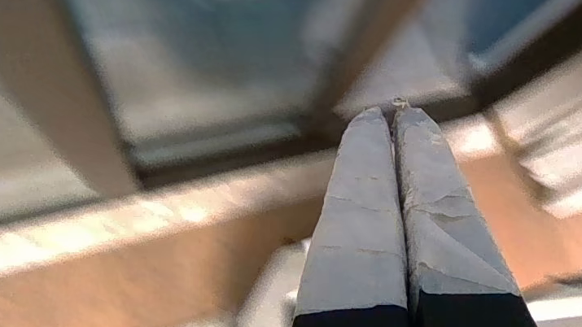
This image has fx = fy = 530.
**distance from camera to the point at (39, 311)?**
approx. 131.4 cm

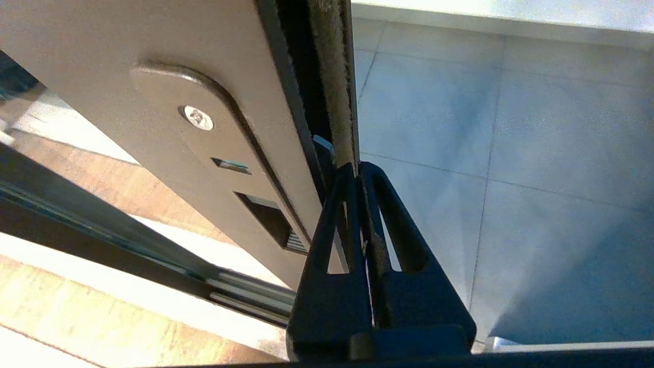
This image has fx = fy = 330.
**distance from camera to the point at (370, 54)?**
approx. 164.0 cm

